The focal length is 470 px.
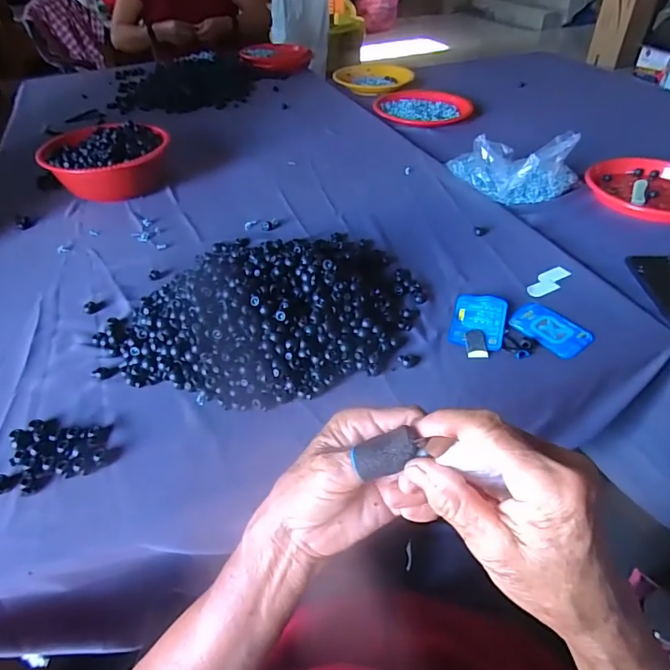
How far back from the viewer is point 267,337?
1.825 feet

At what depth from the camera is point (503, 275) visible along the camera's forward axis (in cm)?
70.4

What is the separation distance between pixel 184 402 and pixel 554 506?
429 millimetres

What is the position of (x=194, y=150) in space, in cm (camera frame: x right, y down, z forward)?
(-32.0, -41.8, 106.6)

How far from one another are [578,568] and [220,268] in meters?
0.517

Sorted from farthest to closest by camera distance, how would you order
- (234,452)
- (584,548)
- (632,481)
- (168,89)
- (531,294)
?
(168,89) → (632,481) → (531,294) → (234,452) → (584,548)

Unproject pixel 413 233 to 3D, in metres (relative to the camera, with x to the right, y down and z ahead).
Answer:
(0.133, -0.172, 0.791)

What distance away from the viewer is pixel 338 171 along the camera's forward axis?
3.208 feet

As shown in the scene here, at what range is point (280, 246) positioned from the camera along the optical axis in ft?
2.355

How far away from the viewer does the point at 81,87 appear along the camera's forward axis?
58.35 inches

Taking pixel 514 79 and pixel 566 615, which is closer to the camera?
pixel 566 615

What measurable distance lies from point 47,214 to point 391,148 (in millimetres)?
723

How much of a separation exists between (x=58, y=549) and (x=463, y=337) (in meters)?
0.491

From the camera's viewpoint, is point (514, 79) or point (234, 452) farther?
point (514, 79)

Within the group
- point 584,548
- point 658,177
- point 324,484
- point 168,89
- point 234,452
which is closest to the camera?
point 584,548

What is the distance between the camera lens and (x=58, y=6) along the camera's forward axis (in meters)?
2.073

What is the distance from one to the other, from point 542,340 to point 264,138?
81.8cm

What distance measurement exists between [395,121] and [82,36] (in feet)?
6.141

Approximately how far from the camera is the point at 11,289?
70.4 centimetres

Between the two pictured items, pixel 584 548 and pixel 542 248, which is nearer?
pixel 584 548

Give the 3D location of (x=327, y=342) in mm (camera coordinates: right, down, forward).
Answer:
(-9, 9, 572)

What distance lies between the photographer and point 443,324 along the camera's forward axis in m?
0.621

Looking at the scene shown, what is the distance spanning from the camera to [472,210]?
0.836 meters
